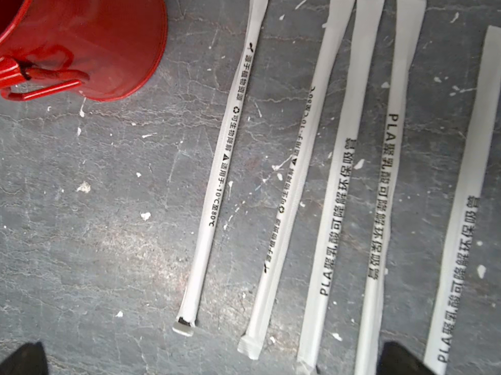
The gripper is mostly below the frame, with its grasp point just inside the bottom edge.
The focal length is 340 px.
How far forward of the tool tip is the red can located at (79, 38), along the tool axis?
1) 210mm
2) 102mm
2) 102mm
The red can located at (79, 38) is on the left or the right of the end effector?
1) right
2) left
2) left
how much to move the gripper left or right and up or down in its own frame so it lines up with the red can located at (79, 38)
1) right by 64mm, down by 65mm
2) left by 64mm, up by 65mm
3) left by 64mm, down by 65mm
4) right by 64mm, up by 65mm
2) left by 64mm, up by 65mm
